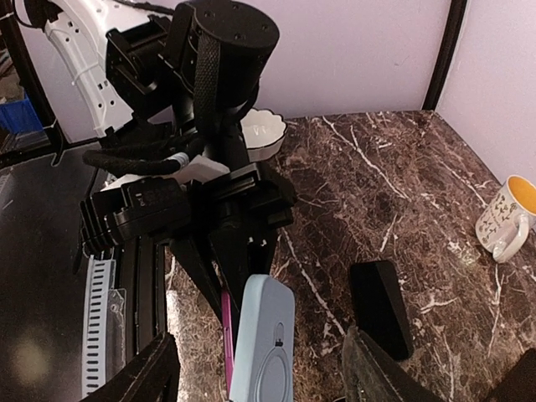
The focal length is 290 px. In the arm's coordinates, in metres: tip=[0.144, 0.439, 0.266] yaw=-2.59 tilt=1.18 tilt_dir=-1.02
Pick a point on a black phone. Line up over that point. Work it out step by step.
Black phone: at (374, 288)
Going straight down, the gripper lands at: (260, 373)
Gap right in the image ~ 0.156 m
Gap up in the image ~ 0.127 m
Image right, in the arm's axes = (cos(yaw), sin(yaw)) = (cos(-2.59), sin(-2.59)) = (-0.852, -0.524)
Image up, in the arm's axes = (-sin(yaw), cos(yaw)) = (0.524, -0.852)
Move = gap right * image right + gap up * image up = 0.156 * (-0.852, -0.524) + 0.127 * (0.524, -0.852) = (-0.066, -0.190) m
New position = tip + move = (0.144, 0.439) + (-0.066, -0.190) = (0.078, 0.249) m
Distance to move = sqrt((-0.066)**2 + (-0.190)**2) = 0.201 m
Lined up to begin with (within 0.02 m)? 0.201 >= 0.02, so no
